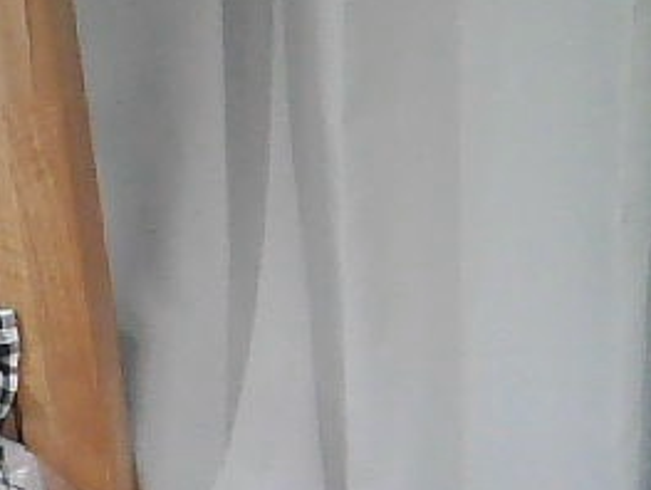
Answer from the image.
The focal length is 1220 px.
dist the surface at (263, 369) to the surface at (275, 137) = 18.6 centimeters
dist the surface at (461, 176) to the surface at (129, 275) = 26.1 centimeters
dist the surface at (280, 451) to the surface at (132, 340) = 14.5 centimeters
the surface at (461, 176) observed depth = 89.6 centimeters
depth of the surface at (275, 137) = 90.2 centimeters
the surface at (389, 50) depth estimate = 84.0 centimeters
